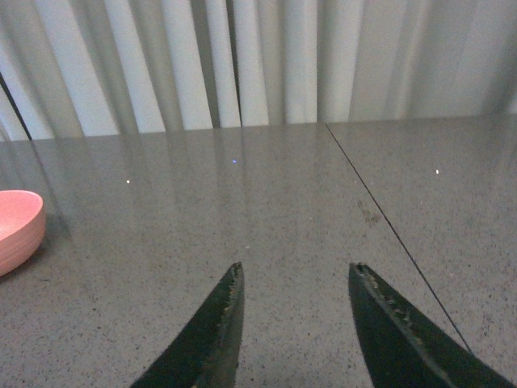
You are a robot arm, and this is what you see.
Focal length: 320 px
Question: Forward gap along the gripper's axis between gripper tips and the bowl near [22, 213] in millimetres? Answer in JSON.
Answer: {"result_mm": 243}

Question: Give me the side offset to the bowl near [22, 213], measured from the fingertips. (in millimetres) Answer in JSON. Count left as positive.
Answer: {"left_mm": 292}

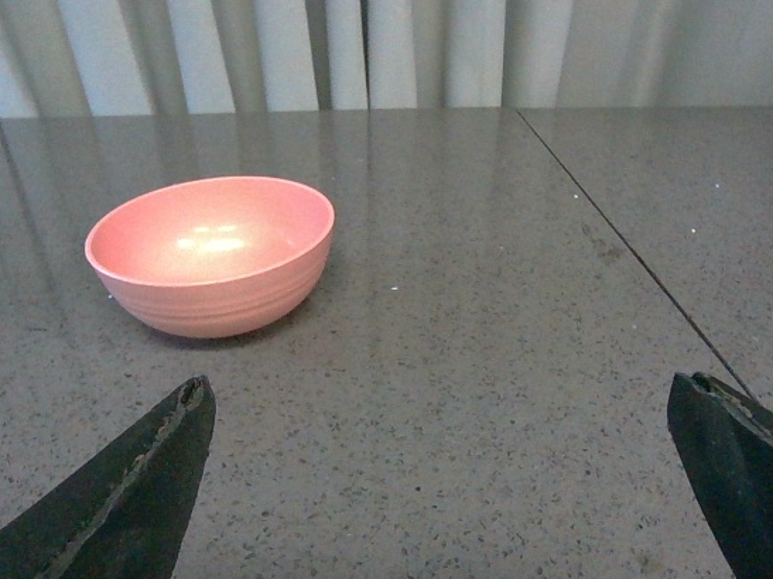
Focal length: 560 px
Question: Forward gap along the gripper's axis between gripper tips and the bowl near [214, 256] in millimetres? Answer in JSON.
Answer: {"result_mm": 249}

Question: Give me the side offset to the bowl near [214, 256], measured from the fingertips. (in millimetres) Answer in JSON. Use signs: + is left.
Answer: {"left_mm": 119}

